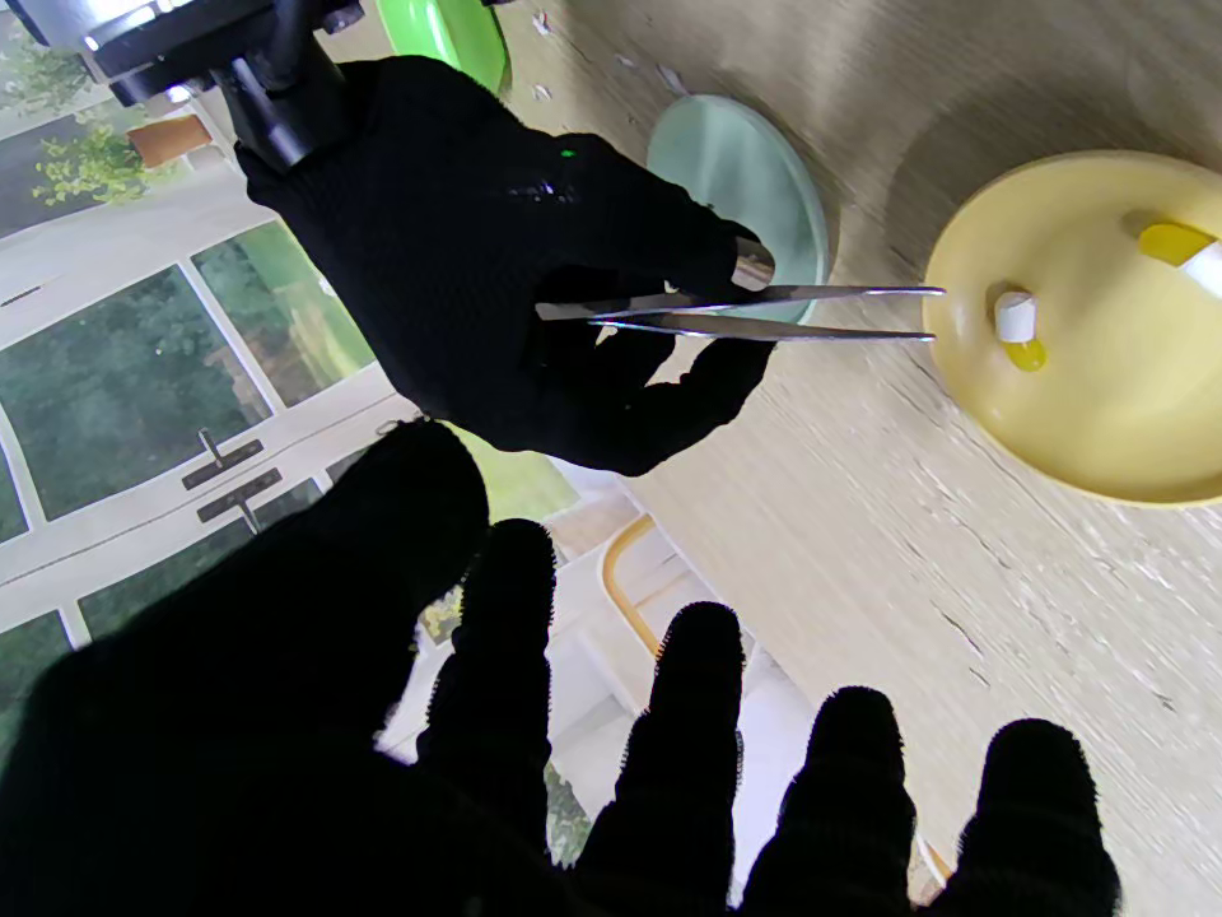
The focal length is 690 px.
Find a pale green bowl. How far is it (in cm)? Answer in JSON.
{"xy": [749, 178], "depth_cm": 24.8}
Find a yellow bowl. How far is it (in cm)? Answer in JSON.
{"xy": [1136, 324], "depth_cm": 17.3}
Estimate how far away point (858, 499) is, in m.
0.293
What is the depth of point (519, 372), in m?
0.180
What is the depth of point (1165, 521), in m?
0.194
